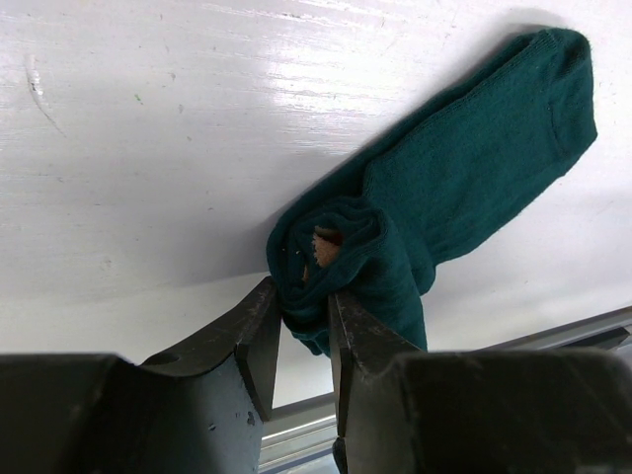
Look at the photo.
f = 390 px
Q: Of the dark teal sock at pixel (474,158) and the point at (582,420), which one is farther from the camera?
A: the dark teal sock at pixel (474,158)
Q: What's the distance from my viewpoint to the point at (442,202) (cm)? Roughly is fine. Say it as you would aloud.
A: sixteen centimetres
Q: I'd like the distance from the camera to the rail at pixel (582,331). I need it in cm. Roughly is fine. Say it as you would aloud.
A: thirty-seven centimetres
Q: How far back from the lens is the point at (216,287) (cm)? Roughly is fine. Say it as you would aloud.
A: fifteen centimetres
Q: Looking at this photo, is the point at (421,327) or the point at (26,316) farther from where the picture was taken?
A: the point at (421,327)
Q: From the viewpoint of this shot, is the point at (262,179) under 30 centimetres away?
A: yes
